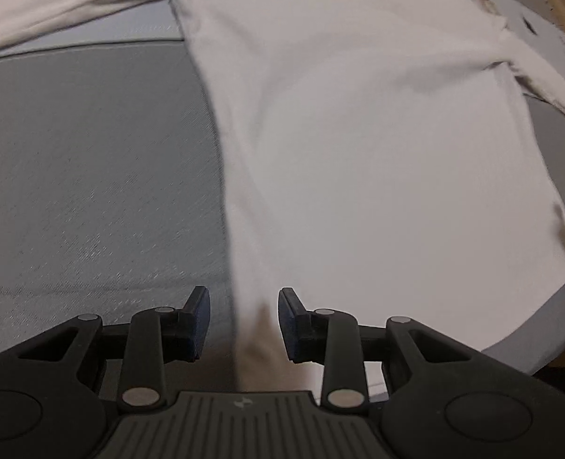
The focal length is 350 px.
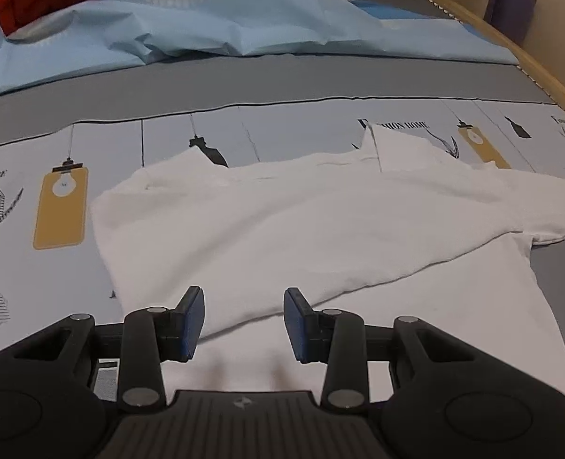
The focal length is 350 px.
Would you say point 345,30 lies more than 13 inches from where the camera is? Yes.
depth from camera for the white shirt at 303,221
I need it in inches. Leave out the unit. 14.0
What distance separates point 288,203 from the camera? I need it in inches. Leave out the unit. 14.5
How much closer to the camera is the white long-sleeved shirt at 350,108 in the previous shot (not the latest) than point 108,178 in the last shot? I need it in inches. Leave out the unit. 4.3
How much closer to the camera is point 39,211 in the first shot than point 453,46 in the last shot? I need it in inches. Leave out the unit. 22.6
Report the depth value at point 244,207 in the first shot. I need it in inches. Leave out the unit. 8.2
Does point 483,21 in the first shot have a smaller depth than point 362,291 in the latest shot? No.
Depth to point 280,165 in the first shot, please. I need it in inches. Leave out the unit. 8.7
